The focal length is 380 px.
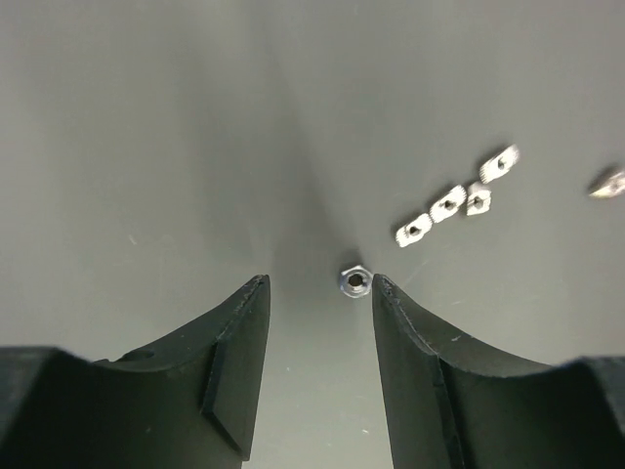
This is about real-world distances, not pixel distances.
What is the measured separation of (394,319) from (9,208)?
0.15 metres

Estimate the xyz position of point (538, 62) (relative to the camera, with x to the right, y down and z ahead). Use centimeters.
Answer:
(8.3, -6.5, 14.2)

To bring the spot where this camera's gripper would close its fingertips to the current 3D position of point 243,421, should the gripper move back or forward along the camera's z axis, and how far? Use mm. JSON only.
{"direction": "back", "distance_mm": 46}

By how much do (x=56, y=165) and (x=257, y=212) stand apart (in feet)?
0.26

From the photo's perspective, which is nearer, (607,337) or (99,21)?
(99,21)

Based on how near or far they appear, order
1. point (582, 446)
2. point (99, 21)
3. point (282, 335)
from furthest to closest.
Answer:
point (282, 335) > point (99, 21) > point (582, 446)

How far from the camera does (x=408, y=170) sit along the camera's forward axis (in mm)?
151

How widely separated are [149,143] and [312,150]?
0.06m

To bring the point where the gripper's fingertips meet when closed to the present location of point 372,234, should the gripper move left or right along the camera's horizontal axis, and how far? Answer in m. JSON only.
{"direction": "right", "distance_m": 0.022}

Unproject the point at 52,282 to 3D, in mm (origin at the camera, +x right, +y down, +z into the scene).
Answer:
(-110, 20, 156)

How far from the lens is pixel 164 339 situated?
0.283ft

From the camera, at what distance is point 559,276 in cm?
16.7

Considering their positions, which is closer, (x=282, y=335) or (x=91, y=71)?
(x=91, y=71)

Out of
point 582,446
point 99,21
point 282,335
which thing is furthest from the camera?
point 282,335

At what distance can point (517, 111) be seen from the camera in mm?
147

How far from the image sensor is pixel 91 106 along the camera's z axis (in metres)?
0.14

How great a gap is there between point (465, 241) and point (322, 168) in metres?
0.07

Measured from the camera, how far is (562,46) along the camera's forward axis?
14.1cm

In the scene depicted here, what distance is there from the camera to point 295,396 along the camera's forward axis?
6.93 inches

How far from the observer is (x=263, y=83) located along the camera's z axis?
14.0 cm

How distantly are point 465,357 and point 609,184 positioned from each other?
12.8 centimetres

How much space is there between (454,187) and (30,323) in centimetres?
18.6

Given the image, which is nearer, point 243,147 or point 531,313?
point 243,147

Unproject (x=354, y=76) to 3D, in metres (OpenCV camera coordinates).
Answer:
(0.014, -0.059, 0.141)

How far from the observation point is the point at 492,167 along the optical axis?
147 millimetres

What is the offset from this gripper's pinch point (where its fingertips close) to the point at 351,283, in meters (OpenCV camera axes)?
(0.013, 0.001, 0.013)

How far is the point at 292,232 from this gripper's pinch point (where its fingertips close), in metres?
0.02
